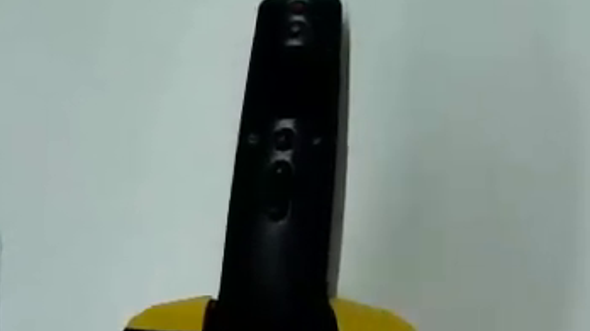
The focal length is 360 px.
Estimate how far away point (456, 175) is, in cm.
12.7
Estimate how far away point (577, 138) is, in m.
0.12
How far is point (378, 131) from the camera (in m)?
0.14
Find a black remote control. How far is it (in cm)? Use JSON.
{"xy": [268, 316], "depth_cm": 10.2}
